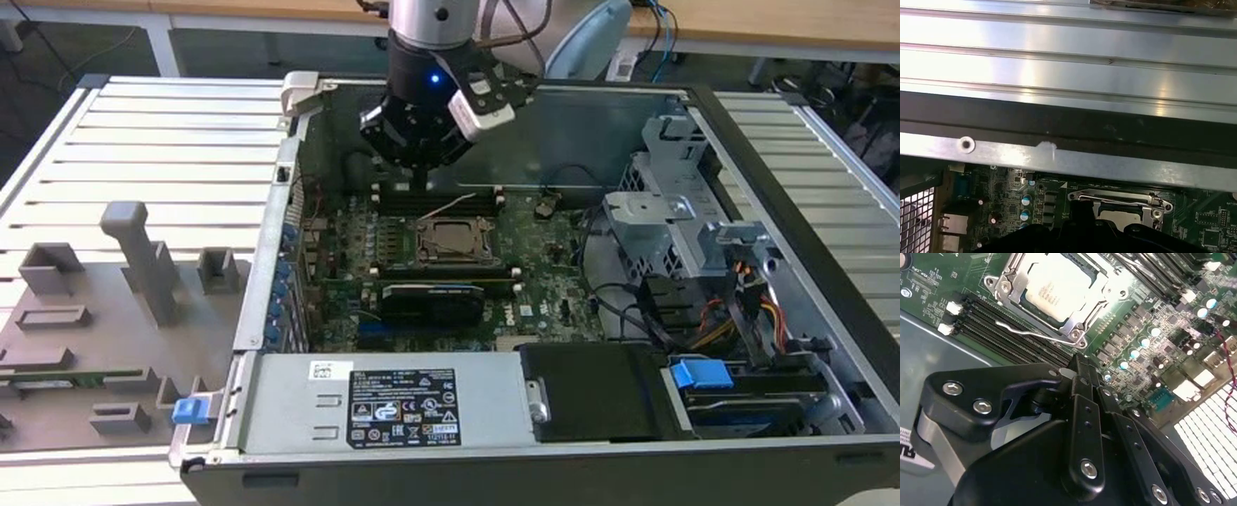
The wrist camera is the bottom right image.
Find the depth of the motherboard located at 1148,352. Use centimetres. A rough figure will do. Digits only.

21

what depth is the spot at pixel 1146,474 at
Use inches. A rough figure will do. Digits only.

3

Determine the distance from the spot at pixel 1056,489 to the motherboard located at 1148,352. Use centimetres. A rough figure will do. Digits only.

18

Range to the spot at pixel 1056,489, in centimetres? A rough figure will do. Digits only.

6

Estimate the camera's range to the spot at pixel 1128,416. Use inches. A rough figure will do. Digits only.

4

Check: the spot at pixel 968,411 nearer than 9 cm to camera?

yes

